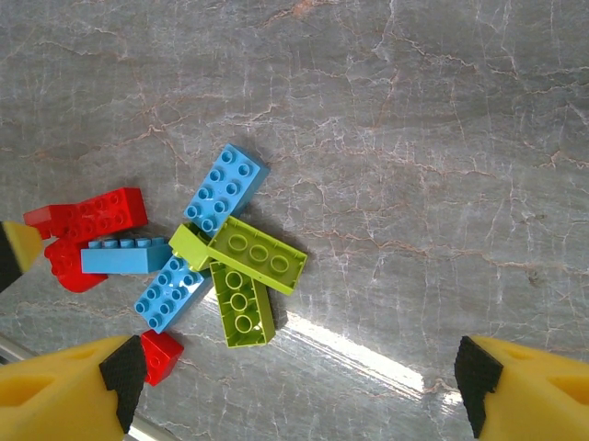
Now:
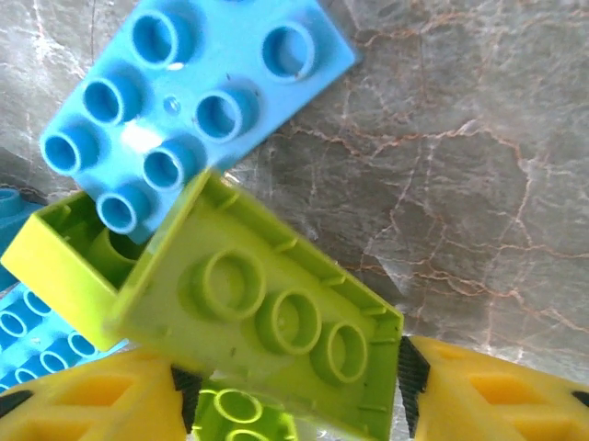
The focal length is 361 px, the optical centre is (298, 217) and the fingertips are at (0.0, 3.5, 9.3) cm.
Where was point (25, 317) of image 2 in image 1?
[167, 274]
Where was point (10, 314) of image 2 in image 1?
[162, 275]
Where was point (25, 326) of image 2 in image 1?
[167, 279]
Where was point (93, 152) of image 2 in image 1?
[199, 210]
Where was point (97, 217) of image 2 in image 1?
[198, 228]
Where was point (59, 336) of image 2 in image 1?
[179, 279]
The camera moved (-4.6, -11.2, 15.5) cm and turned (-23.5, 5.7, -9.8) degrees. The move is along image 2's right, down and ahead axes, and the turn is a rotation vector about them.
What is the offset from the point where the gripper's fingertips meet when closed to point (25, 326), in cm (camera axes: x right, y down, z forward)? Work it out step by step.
Same point in image 1: (167, 279)
Lens distortion: small
Corrected for the turn = (167, 279) rotated by (23.5, -5.7, 9.8) degrees = (124, 100)
Parallax in y = 100 − 326 = -226 px
Pixels from centre = 100 − 217 = -117 px
Depth = (focal length × move down − pixels from centre × move ahead) / parallax = (361 × (-11.2) − (-117) × 15.5) / (-226) = (-4043.2 − (-1813.5)) / (-226) = -2229.7 / (-226) = 9.9 cm
Right of the camera = (x − centre x) × depth / focal length = (25 − 298) × 9.9 / 361 = -7.5 cm
Down from the camera = (y − centre y) × depth / focal length = (326 − 217) × 9.9 / 361 = 3.0 cm
Offset = (right, down, depth) − fingertips = (-7.5, 3.0, 9.9) − (0.0, 3.5, 9.3) = (-7.5, -0.5, 0.6) cm
Between the fingers? no
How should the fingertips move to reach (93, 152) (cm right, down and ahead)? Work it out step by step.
Same point in image 1: (199, 210)
Lens distortion: small
Corrected for the turn = (199, 210) rotated by (23.5, -5.7, 9.8) degrees = (162, 25)
Parallax in y = 25 − 152 = -127 px
Pixels from centre = 25 − 217 = -192 px
Depth = (focal length × move down − pixels from centre × move ahead) / parallax = (361 × (-11.2) − (-192) × 15.5) / (-127) = (-4043.2 − (-2976)) / (-127) = -1067.2 / (-127) = 8.4 cm
Right of the camera = (x − centre x) × depth / focal length = (93 − 298) × 8.4 / 361 = -4.8 cm
Down from the camera = (y − centre y) × depth / focal length = (152 − 217) × 8.4 / 361 = -1.5 cm
Offset = (right, down, depth) − fingertips = (-4.8, -1.5, 8.4) − (0.0, 3.5, 9.3) = (-4.8, -5.0, -0.9) cm
Between the fingers? no
